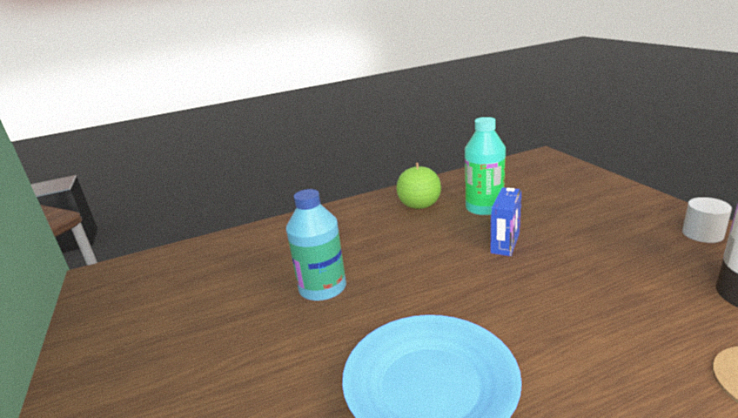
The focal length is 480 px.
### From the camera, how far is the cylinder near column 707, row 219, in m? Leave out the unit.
0.627

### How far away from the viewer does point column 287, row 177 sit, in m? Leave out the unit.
2.811

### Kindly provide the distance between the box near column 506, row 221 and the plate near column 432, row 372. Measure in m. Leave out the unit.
0.244

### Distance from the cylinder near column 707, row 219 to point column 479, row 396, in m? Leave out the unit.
0.414

